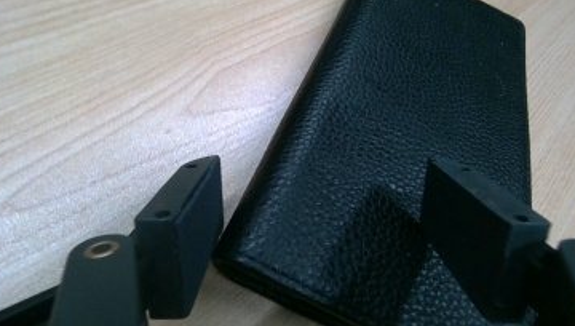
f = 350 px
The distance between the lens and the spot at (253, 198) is 0.090 m.
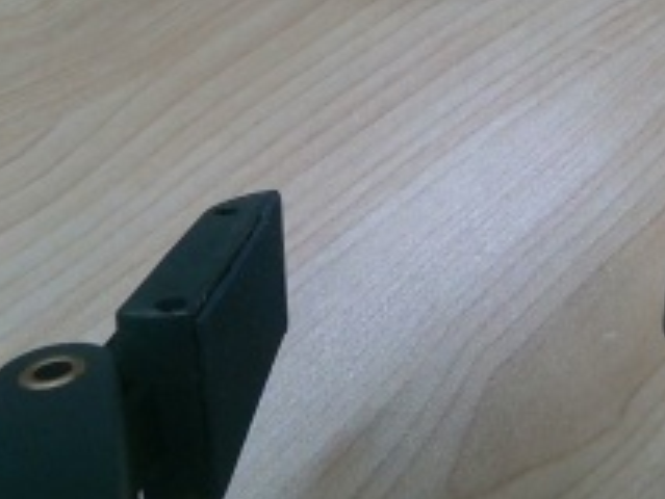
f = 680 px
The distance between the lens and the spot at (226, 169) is 0.164 m.
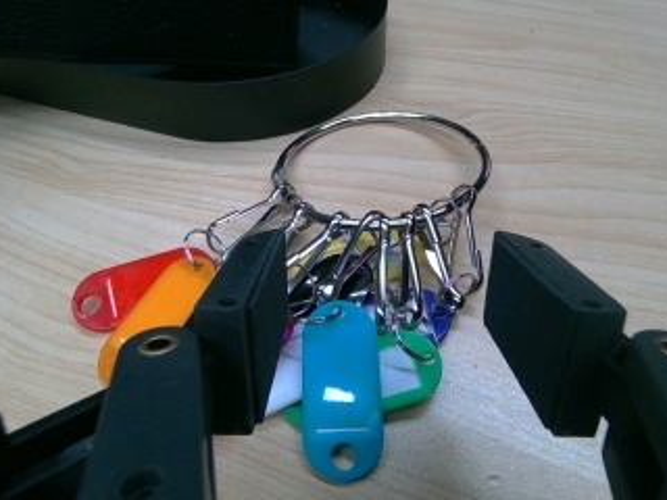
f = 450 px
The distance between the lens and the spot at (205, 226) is 0.179 m.
